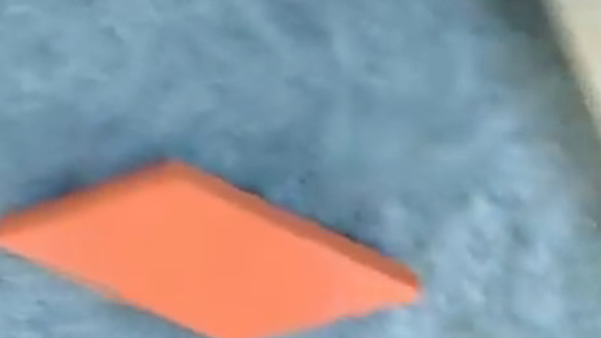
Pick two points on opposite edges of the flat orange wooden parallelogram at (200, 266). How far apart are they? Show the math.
Physical size ≈ 2.6 cm
Edge pixels: (176, 323), (235, 187)
Size in the image = sqrt((235 - 176)^2 + (323 - 187)^2) = 148 px
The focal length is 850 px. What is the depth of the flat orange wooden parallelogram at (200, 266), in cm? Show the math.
Distance from the camera = focal length * physical size / size in the image = 850 * 2.6 / 148 = 14.9 cm
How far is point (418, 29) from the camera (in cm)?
13.3
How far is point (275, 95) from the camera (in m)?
0.14
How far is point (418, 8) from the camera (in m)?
0.13
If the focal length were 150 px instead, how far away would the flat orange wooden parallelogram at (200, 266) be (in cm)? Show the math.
Distance from the camera = focal length * physical size / size in the image = 150 * 2.6 / 148 = 2.6 cm
